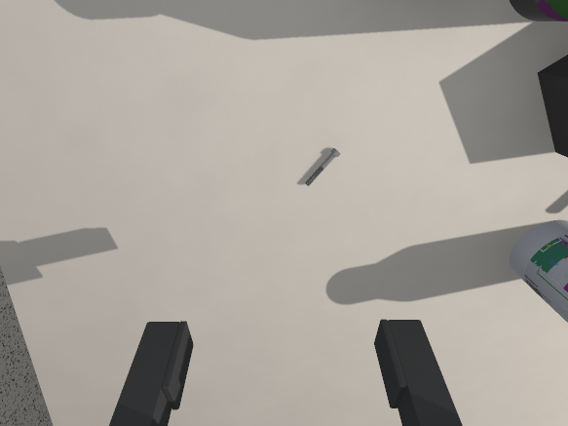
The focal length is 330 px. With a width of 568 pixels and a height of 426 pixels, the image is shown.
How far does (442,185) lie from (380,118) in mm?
59

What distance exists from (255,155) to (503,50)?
0.430 ft

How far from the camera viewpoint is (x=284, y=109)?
16.7cm

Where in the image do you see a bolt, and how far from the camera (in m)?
(322,166), 0.180 m

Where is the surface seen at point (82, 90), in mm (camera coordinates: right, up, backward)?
(-95, 58, -154)

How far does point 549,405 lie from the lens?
330mm

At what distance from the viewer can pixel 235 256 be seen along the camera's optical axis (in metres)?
0.209

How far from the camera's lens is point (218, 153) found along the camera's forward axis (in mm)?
175

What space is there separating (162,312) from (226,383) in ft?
0.303

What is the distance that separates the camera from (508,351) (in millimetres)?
281

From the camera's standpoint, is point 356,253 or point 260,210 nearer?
point 260,210

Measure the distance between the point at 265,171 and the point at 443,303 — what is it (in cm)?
16.9

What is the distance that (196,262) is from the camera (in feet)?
0.686

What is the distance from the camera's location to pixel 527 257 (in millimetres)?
213

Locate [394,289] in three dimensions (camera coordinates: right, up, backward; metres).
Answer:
(0.078, -0.054, -0.235)

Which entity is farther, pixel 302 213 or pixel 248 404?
pixel 248 404

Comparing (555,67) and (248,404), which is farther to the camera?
(248,404)

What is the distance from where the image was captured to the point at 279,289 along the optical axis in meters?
0.226
